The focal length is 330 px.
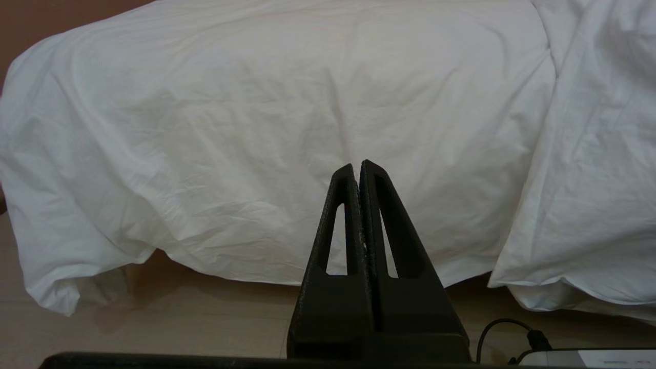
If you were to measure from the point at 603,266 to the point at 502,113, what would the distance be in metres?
0.26

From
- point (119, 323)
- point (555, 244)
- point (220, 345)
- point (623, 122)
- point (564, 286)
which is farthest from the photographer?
point (119, 323)

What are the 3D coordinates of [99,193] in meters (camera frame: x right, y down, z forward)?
(-0.390, 0.008, 0.564)

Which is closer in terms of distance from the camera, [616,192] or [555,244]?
[616,192]

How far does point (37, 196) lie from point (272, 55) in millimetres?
469

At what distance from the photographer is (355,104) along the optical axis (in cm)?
49.8

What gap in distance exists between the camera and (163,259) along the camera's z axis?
978mm

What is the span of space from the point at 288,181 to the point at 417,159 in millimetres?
201

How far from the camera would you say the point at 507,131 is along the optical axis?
1.523 feet

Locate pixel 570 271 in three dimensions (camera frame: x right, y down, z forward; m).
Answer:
(0.354, 0.120, 0.487)

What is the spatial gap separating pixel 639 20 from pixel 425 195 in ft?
1.03

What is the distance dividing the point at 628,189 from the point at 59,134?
81.6 centimetres

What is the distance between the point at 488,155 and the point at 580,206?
0.419ft

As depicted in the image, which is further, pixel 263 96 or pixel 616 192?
pixel 263 96

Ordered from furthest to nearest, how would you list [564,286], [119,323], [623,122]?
[119,323], [564,286], [623,122]

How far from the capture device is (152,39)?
60.5 centimetres

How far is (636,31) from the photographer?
383 millimetres

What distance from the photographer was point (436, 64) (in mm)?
487

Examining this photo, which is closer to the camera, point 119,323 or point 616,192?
point 616,192

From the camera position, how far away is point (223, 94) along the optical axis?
0.53 m

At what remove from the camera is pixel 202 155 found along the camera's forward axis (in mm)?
537

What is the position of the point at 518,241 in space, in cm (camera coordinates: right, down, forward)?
(26.8, 7.4, 47.1)

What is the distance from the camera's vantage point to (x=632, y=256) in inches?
17.22
